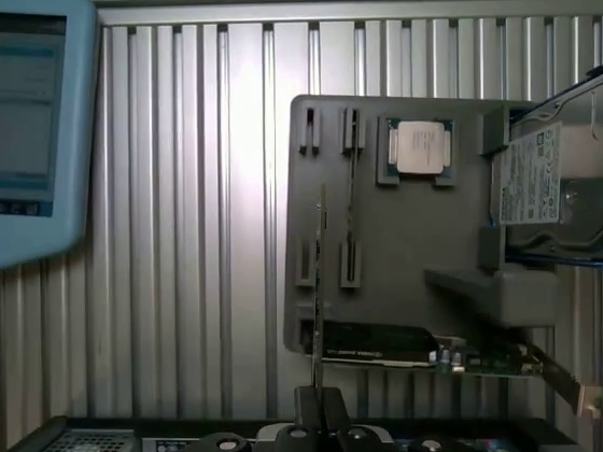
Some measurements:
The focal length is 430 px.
So how far away from us is point (369, 82) in this picture?
Around 371 mm
distance from camera to point (336, 403)?
Around 132 mm
Give the depth of point (369, 99) relative to the camera.
Around 363 mm
